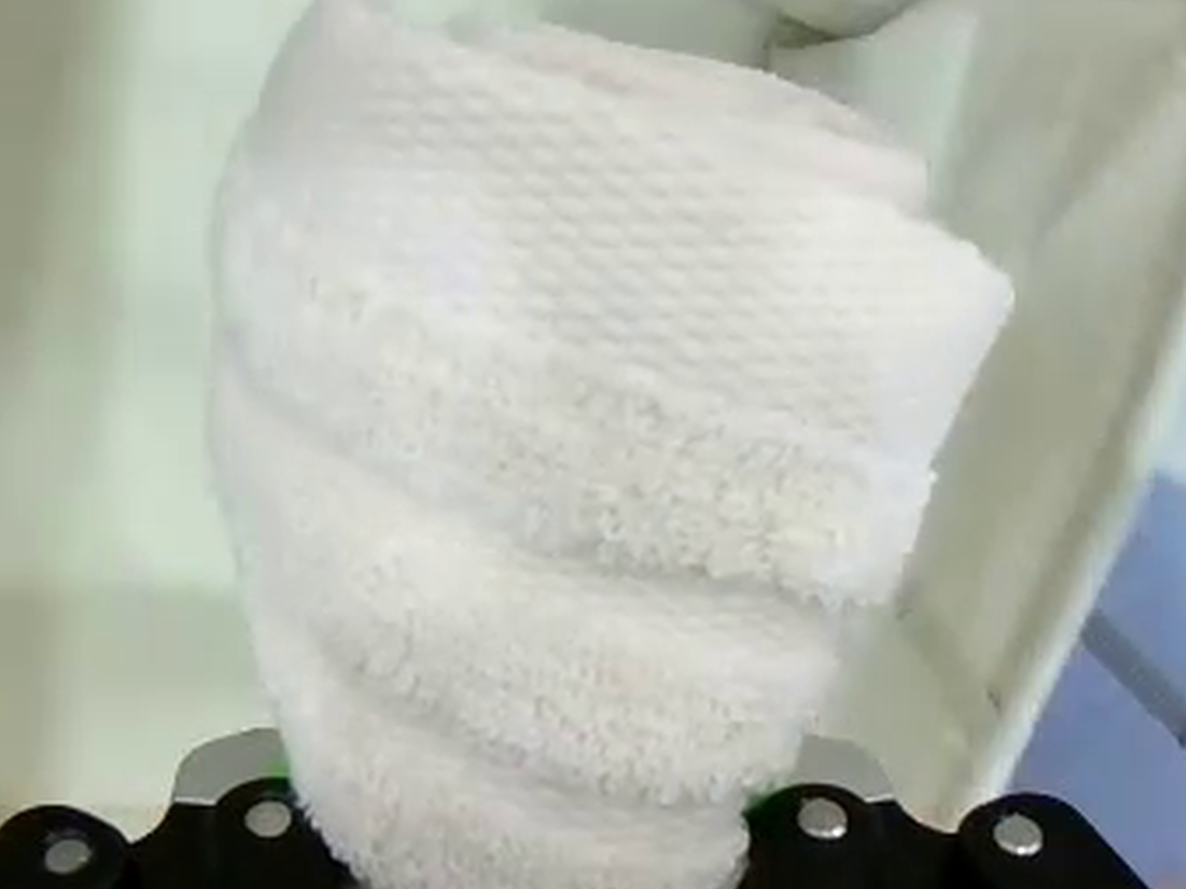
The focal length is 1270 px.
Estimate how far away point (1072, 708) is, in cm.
163.5
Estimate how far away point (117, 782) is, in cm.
30.1
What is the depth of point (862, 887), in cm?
10.1
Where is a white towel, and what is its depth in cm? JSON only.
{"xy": [603, 337], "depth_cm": 9.8}
